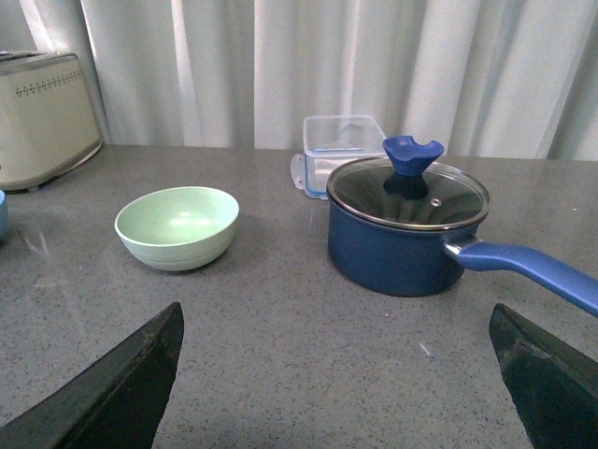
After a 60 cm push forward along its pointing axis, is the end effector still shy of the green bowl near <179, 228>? no
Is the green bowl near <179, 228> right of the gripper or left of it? left
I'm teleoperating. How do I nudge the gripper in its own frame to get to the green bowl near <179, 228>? left by 16.2 cm / down by 16.7 cm / forward by 33.4 cm
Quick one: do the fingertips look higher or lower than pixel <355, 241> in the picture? lower
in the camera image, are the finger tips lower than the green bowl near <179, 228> yes
